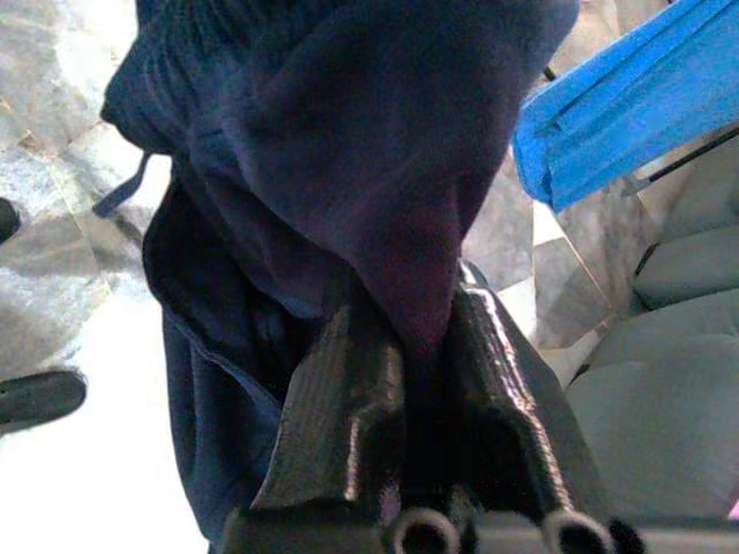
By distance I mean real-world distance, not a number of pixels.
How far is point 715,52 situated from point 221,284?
2.149ft

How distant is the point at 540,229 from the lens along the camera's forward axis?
1006 mm

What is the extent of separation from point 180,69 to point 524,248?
37.17 inches

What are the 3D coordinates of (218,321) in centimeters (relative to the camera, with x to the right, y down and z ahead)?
(-4.3, 1.5, 13.5)

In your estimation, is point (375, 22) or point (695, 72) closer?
point (375, 22)

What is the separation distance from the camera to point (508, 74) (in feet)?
0.206

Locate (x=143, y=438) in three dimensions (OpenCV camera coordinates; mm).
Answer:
(-309, 231, 646)

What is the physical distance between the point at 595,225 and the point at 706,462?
0.626m

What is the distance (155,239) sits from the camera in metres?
0.143

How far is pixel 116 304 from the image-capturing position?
0.664 meters

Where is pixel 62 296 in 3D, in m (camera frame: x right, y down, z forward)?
(-0.417, 0.035, 0.641)

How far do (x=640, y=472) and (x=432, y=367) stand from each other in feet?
2.211

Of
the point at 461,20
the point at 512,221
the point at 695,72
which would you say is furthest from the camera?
the point at 512,221

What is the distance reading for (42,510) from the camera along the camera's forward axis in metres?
0.593

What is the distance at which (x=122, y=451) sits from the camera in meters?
0.634

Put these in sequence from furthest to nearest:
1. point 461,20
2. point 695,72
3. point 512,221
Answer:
point 512,221
point 695,72
point 461,20

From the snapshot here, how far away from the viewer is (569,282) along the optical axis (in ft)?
3.277

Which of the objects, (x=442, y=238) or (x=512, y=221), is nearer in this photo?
(x=442, y=238)

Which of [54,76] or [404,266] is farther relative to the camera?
[54,76]

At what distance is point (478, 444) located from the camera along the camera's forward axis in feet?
0.197

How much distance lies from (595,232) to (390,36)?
111.8 centimetres

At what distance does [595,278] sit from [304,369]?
3.559 feet

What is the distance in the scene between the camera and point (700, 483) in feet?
1.737
